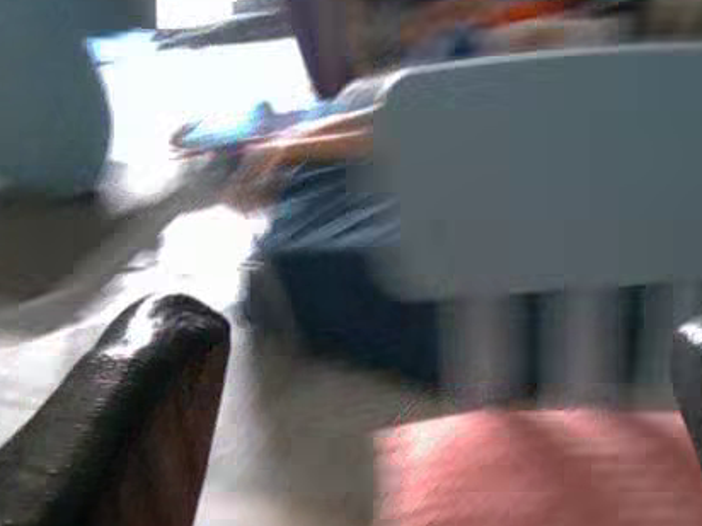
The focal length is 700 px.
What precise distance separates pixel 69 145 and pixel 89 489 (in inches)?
34.72

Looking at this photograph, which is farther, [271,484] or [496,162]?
[271,484]

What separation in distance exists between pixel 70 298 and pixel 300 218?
1.320 ft

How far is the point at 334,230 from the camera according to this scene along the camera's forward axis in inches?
41.11

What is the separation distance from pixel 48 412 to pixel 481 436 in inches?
20.11

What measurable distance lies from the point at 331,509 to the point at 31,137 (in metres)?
0.589

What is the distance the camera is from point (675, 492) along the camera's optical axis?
484mm

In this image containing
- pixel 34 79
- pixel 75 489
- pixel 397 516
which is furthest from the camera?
pixel 34 79

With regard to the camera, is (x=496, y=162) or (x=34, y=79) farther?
(x=34, y=79)

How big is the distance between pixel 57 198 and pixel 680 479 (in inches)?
29.81

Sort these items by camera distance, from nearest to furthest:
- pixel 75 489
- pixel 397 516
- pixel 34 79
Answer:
pixel 75 489
pixel 397 516
pixel 34 79

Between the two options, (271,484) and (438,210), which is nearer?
(438,210)

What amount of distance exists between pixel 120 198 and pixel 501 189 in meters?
0.521

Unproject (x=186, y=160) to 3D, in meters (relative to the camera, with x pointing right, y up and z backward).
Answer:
(-0.209, 0.130, -0.927)

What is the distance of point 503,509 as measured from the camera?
0.488 meters

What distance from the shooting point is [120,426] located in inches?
2.74

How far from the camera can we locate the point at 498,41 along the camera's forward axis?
124.6 cm

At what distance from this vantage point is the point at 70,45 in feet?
2.802

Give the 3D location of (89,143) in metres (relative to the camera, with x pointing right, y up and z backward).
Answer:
(-0.314, 0.143, -0.882)

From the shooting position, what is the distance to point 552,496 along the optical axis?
492 mm

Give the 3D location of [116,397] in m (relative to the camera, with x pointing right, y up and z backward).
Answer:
(-0.024, -0.014, -0.072)

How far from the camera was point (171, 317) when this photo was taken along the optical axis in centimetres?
9.0

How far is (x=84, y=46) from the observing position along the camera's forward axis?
861 mm
